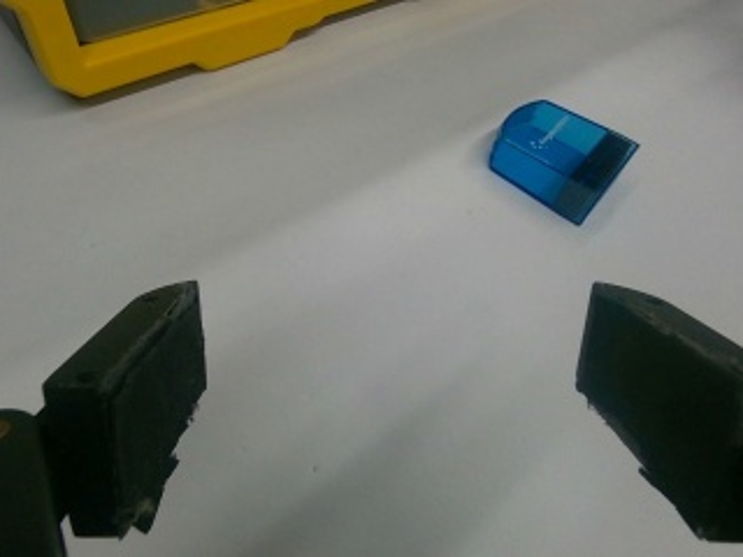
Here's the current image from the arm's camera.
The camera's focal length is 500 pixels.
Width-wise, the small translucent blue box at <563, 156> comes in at 2.3 inches.
